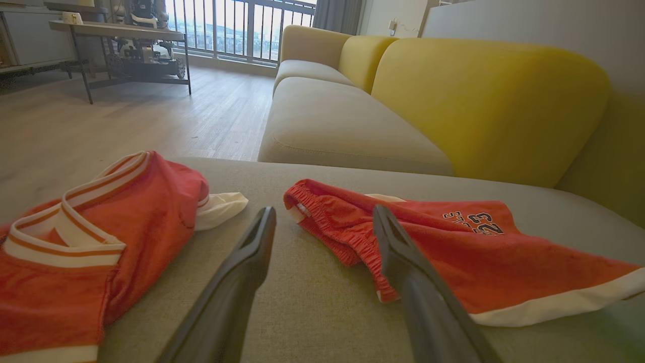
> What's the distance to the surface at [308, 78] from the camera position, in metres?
The camera is 1.497 metres from the surface at [308, 78].
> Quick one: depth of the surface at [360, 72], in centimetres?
I'd say 182.4 centimetres.
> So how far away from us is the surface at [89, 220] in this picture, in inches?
About 7.6 inches from the camera.
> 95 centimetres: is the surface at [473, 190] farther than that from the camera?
no
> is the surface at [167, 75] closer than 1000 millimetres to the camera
no
